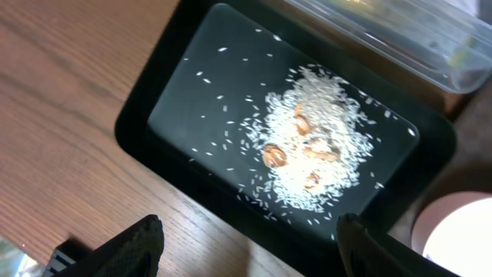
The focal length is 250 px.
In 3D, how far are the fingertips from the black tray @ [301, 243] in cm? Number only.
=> 20.5
